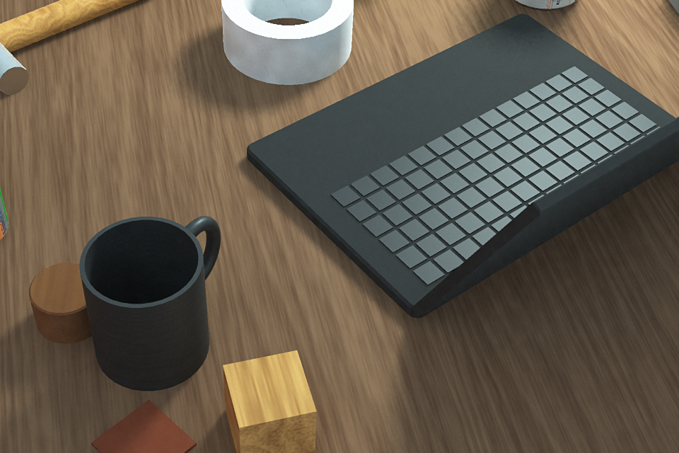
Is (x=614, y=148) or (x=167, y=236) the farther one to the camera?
(x=614, y=148)

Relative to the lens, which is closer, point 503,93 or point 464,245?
point 464,245

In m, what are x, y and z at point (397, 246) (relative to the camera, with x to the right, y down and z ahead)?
(0.042, 0.015, 0.839)

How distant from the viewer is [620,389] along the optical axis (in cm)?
77.4

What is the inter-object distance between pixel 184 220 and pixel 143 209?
3.3 cm

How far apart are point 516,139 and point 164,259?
0.312 m

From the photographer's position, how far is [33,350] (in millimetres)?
779

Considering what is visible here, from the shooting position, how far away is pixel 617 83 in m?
0.978

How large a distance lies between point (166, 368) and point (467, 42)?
1.397 ft

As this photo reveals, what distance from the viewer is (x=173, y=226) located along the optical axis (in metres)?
0.746

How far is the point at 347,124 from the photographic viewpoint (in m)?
0.930

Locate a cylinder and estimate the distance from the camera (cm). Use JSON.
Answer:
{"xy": [60, 304], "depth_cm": 76.6}

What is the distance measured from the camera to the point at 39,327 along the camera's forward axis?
781 millimetres

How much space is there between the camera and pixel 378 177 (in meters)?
0.888

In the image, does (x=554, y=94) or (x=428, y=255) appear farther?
(x=554, y=94)

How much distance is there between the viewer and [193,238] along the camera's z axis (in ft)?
2.424

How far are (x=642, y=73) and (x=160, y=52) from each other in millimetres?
418

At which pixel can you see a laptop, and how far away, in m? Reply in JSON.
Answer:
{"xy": [467, 160], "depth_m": 0.904}

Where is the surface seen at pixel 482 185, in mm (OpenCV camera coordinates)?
(109, -31, 885)
